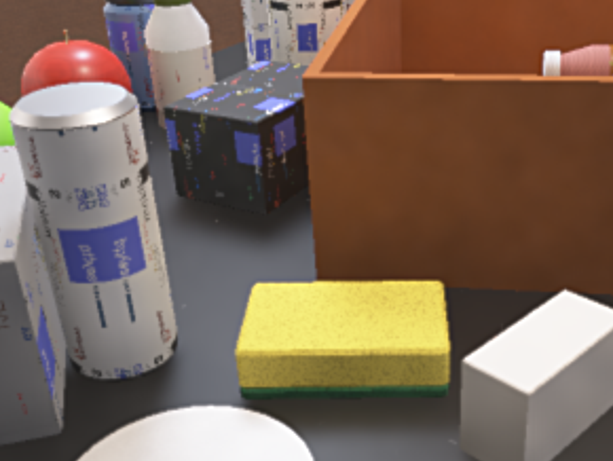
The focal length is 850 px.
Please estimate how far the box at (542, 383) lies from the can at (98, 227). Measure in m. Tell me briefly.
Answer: roughly 0.20 m
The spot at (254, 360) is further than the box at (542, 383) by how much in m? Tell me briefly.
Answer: 0.07 m farther.
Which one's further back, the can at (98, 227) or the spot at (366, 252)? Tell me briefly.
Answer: I'd go with the spot at (366, 252).
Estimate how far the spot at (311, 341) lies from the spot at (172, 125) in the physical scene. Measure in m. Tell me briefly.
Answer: Roughly 0.25 m.
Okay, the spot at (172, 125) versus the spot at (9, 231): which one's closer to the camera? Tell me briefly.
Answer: The spot at (9, 231) sits closer.
